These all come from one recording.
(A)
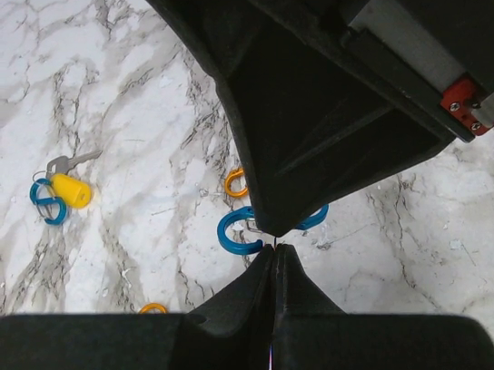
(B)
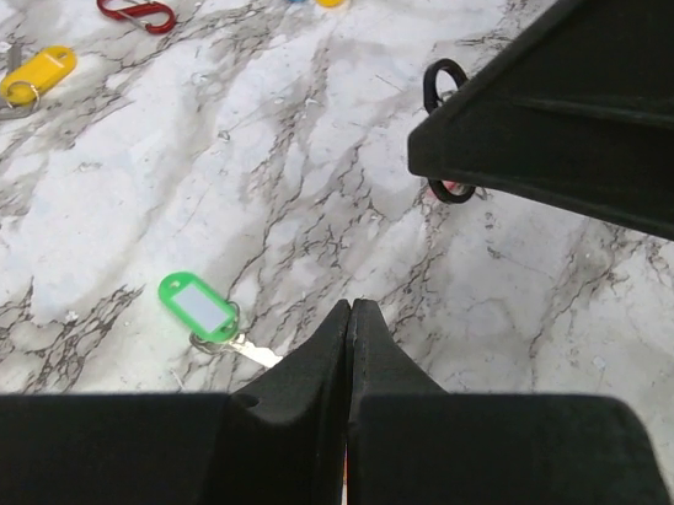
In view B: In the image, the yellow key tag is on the left.
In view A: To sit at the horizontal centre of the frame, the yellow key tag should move right.
